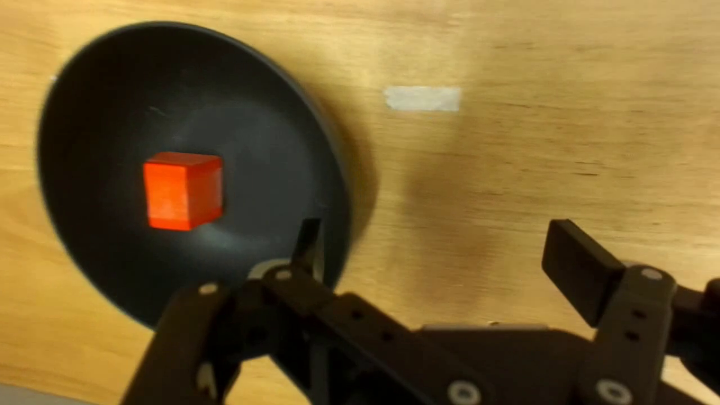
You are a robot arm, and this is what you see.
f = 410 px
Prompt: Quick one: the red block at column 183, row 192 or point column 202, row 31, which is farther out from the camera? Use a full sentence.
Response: As for point column 202, row 31 and the red block at column 183, row 192, the farther away is the red block at column 183, row 192.

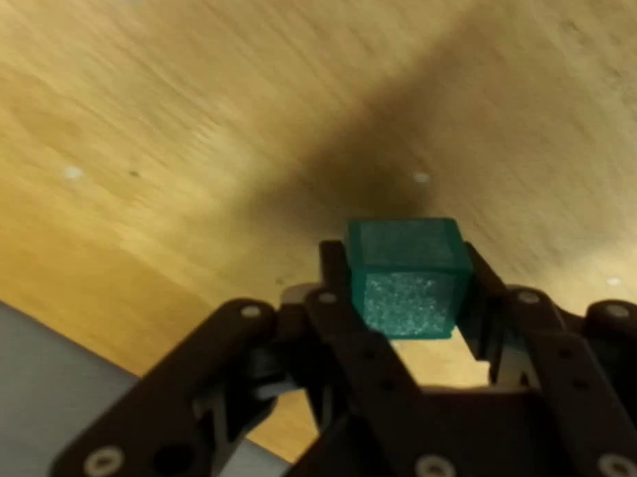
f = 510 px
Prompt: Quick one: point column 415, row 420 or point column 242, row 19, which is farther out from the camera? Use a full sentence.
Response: As for point column 242, row 19 and point column 415, row 420, the farther away is point column 242, row 19.

